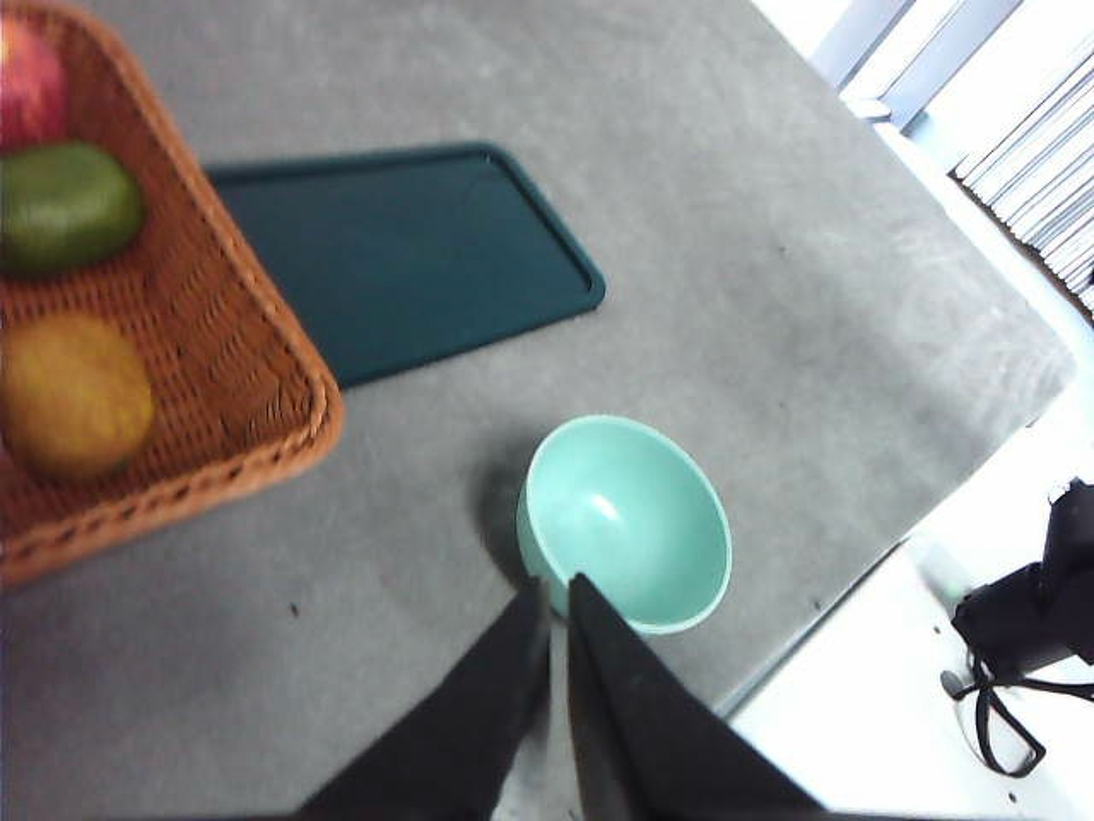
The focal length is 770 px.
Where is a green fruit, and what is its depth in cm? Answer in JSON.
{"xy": [70, 204], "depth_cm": 34.8}
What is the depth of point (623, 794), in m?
0.08
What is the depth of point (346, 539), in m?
0.38
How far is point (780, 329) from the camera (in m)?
0.65
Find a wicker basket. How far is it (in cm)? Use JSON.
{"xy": [248, 401], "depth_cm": 36.4}
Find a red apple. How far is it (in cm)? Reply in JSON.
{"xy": [31, 76], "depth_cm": 35.2}
